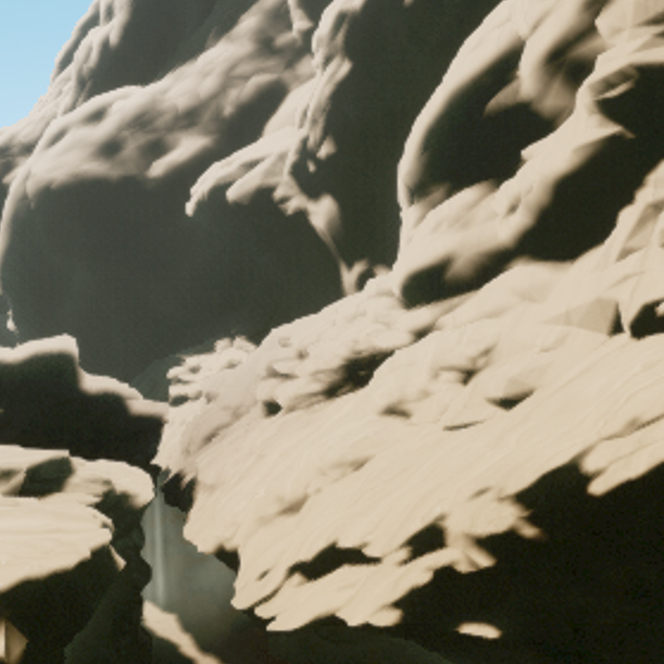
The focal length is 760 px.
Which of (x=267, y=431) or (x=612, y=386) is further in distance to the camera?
(x=267, y=431)

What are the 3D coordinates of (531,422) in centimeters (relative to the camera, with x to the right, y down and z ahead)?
(407, 184, 1580)

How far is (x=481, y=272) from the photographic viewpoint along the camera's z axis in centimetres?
2567

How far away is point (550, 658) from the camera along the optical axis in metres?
12.7

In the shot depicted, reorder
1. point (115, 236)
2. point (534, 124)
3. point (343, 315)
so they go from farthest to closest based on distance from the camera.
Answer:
point (115, 236), point (343, 315), point (534, 124)

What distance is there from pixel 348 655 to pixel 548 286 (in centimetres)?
1150

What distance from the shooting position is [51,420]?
29.8 m

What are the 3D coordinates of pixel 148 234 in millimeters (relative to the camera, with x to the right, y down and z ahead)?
(-16252, -8658, 66564)

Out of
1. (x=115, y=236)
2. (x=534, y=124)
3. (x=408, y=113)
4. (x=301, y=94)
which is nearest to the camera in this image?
(x=534, y=124)

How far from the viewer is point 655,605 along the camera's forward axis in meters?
12.6

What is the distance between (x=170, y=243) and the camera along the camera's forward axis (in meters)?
65.0

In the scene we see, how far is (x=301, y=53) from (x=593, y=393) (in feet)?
195

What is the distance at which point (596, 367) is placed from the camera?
16.9 metres

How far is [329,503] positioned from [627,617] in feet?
26.9

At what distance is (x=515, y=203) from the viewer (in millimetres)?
23975

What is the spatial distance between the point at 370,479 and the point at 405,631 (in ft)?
22.4

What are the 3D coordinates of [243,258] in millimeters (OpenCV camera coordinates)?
(-6793, -5668, 57822)

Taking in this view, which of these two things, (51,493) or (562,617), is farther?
(51,493)

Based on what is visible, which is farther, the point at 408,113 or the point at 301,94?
the point at 301,94

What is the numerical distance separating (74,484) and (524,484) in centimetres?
1067

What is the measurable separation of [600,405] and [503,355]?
818cm

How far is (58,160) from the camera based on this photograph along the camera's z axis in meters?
73.9

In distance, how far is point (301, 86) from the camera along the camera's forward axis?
213ft
